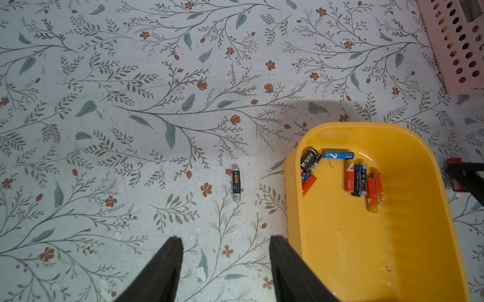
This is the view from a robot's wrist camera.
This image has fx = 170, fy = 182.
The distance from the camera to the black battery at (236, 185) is 9 inches.
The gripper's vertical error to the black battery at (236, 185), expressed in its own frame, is 2 inches down.
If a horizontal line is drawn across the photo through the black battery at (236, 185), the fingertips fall below it.
